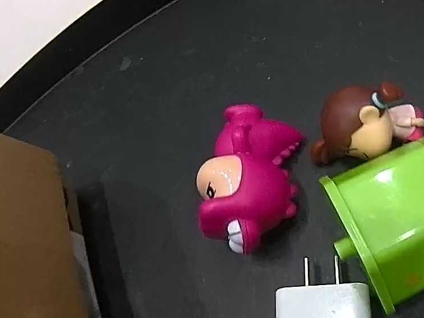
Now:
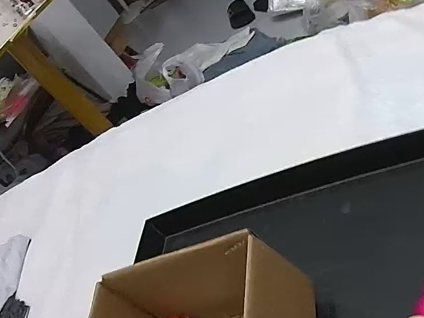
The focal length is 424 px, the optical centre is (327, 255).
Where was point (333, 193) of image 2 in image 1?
[110, 52]
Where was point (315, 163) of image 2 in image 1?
[81, 22]
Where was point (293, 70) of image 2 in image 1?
out of view
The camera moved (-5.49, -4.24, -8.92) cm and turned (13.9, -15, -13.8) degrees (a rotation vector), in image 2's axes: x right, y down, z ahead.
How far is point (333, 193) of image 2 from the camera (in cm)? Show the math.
Same point in image 1: (110, 52)
Lens distortion: too large to triangulate
Estimated depth: about 39.0 cm
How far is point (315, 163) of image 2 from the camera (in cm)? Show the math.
Same point in image 1: (81, 22)
Lens distortion: too large to triangulate
Estimated depth: about 37.8 cm
